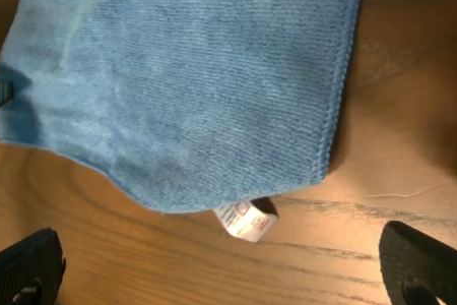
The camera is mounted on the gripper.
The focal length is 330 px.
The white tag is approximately 28mm in width.
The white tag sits 159mm from the camera.
